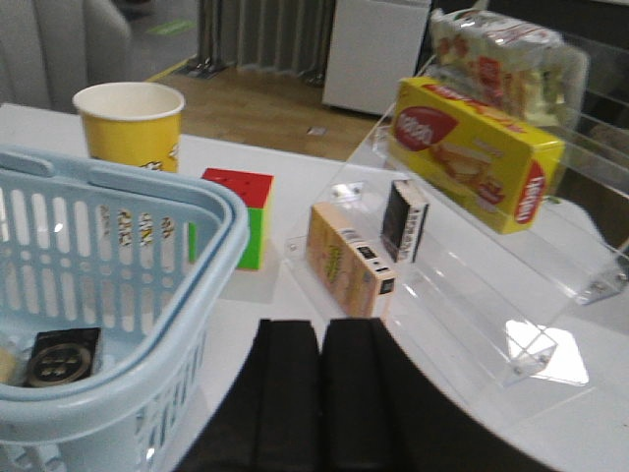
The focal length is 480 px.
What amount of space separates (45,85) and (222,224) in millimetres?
1287

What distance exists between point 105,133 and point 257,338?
0.49m

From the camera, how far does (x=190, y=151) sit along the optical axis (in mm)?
873

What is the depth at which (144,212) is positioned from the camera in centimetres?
39.9

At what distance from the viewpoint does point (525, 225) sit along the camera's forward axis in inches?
17.83

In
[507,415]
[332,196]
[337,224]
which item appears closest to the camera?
[507,415]

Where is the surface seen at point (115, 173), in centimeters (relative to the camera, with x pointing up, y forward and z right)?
(4.1, 39.0, -15.7)

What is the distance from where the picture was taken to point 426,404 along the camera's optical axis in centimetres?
7.9

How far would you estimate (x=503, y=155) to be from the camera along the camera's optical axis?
1.410ft

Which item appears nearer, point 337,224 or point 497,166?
point 497,166

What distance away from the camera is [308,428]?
3.03 inches

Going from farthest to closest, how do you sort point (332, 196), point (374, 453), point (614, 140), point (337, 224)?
point (332, 196)
point (337, 224)
point (614, 140)
point (374, 453)

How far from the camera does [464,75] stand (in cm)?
51.3

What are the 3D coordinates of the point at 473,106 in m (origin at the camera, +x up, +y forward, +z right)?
(0.115, 0.473, 0.157)

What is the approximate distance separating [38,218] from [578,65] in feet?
1.62

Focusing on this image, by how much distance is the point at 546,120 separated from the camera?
458 mm

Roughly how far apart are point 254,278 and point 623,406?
41.2 centimetres

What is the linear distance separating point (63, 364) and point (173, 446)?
118 mm

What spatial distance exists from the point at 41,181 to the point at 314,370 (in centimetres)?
38.5

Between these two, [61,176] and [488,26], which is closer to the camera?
[61,176]

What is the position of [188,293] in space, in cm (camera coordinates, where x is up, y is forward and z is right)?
(-4.0, 28.0, -7.1)

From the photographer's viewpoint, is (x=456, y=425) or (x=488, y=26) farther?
(x=488, y=26)

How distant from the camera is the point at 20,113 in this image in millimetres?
932
